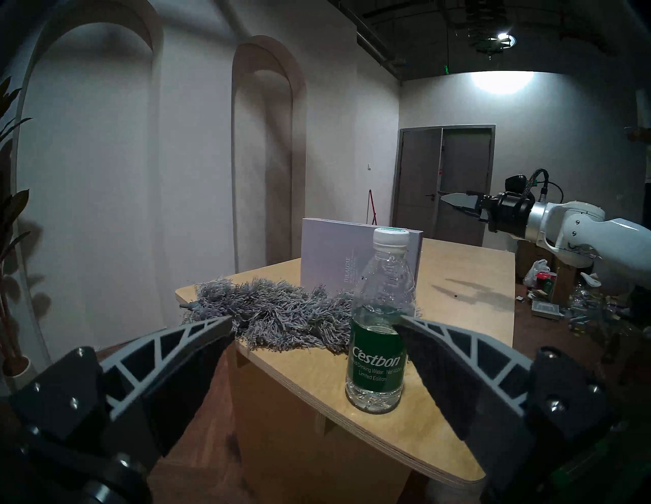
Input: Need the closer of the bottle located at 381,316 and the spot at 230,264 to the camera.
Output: bottle located at 381,316
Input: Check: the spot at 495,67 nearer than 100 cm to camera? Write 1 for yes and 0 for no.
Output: 0
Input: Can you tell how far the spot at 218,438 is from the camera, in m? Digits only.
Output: 0.882
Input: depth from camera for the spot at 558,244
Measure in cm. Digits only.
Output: 35.9
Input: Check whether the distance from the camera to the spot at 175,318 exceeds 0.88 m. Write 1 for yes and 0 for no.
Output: 1
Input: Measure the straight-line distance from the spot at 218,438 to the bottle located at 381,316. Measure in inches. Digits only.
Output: 42.2
